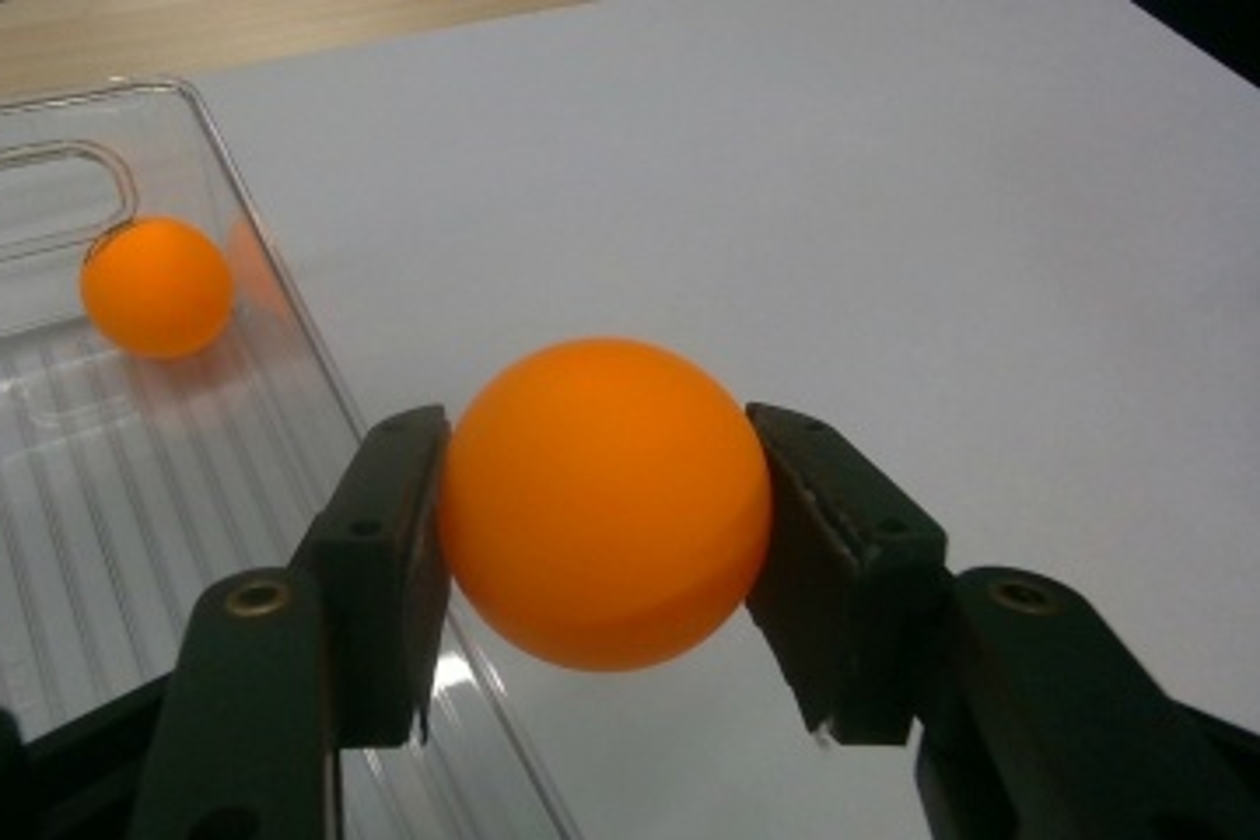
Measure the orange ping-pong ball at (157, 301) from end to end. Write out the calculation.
True size ≈ 3.8 cm
Opposite edges: (157, 218), (157, 355)
Size in the image = 355 - 218 = 137 px
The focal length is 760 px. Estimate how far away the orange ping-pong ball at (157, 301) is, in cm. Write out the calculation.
Distance from the camera = focal length * true size / size in the image = 760 * 3.8 / 137 = 21.1 cm
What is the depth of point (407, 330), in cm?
25.4
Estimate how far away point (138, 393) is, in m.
0.224
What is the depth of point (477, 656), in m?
0.199
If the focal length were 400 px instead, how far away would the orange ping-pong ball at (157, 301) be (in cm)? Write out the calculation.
Distance from the camera = focal length * true size / size in the image = 400 * 3.8 / 137 = 11.1 cm
